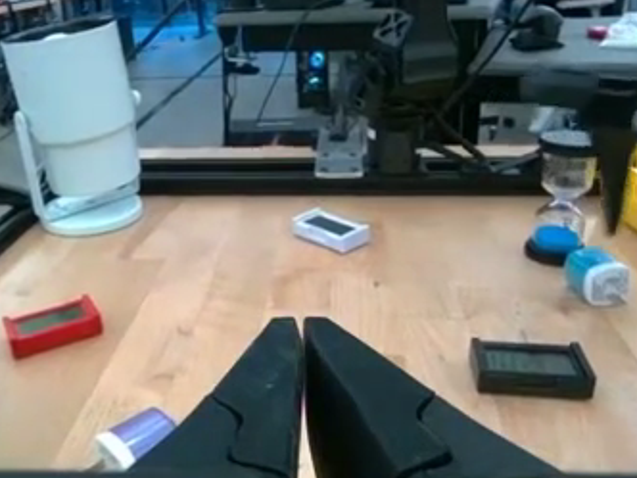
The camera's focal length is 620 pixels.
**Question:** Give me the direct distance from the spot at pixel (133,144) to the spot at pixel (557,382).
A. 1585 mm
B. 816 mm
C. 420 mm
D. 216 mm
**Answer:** C

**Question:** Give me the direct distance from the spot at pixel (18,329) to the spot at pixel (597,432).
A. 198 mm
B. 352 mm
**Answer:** B

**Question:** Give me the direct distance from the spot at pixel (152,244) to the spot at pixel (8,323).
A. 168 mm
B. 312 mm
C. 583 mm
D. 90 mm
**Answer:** A

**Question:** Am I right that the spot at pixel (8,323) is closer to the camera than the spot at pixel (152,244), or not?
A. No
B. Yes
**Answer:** B

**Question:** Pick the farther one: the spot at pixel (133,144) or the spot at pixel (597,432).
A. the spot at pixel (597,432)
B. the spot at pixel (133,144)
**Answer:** B

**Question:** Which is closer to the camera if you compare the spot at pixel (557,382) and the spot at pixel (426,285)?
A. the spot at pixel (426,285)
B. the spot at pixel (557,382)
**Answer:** B

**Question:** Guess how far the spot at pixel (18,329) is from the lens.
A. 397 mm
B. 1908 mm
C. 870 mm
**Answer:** A

